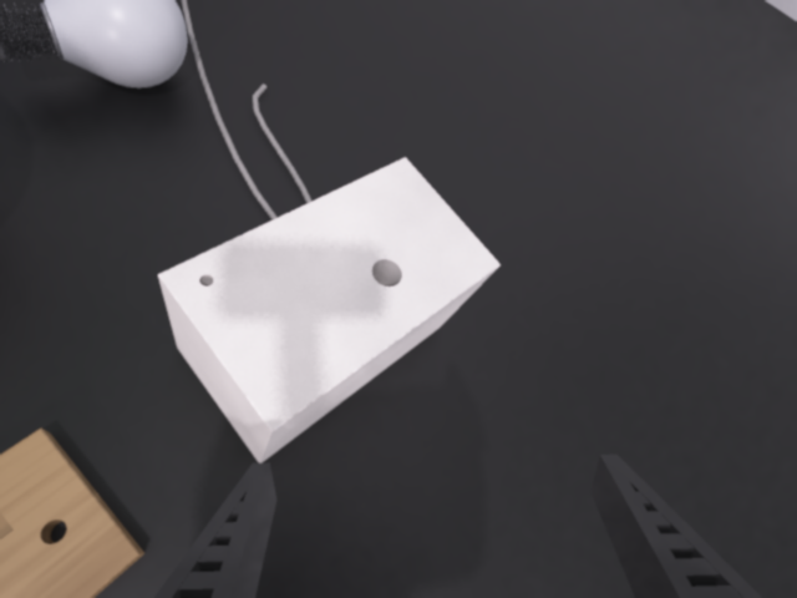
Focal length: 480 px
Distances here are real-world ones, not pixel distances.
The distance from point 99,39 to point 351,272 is 18.3cm.
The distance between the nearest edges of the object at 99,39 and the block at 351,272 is 13.3cm.
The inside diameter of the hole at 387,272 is 1.3cm.
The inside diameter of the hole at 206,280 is 0.5cm.
